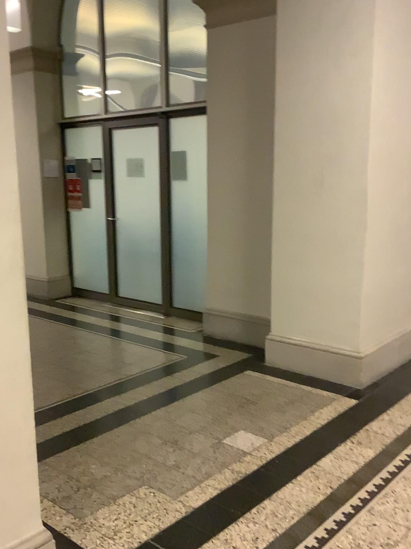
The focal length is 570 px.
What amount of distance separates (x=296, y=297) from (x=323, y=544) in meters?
2.29

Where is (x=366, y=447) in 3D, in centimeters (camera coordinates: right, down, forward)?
(90, 97, 322)

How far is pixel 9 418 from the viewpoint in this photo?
6.28 ft

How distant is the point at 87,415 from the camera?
11.8 ft

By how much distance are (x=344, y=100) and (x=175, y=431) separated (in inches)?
97.5

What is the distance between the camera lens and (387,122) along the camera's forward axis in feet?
13.1

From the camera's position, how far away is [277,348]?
4560 mm

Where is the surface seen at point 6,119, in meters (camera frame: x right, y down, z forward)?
(-0.62, -0.48, 1.78)

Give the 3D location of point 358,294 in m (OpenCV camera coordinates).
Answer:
(1.06, 0.14, 4.01)

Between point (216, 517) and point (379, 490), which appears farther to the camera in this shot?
point (379, 490)

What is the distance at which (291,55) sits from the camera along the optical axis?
420 centimetres

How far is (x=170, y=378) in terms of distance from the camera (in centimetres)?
429

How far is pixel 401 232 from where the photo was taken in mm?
4380

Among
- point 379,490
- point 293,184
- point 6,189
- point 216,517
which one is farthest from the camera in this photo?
point 293,184

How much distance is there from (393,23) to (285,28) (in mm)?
752

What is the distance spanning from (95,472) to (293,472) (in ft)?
3.37

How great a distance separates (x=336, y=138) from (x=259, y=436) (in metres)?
2.11

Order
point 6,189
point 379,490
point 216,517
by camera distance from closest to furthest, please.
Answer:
point 6,189
point 216,517
point 379,490

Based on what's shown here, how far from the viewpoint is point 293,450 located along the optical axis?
3.20 m

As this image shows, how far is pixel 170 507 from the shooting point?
2622mm

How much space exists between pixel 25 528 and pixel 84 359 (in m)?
2.70
